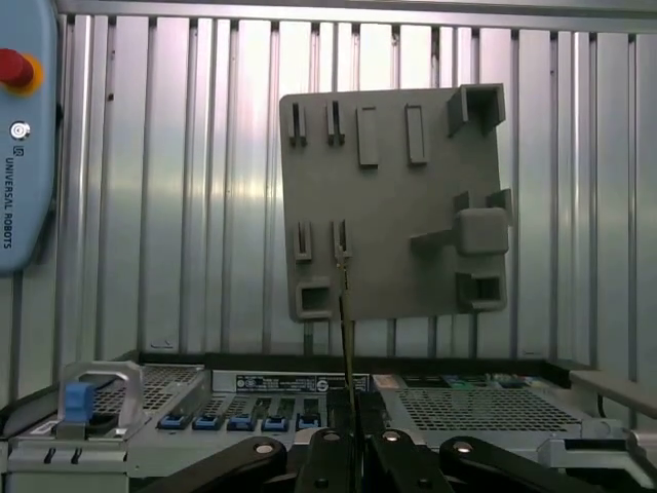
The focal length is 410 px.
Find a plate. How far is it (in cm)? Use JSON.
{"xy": [390, 205], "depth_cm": 38.4}
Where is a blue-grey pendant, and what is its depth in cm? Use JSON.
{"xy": [26, 135], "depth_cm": 35.3}
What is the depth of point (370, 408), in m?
0.142
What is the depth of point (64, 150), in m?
0.385
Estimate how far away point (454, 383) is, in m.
0.346
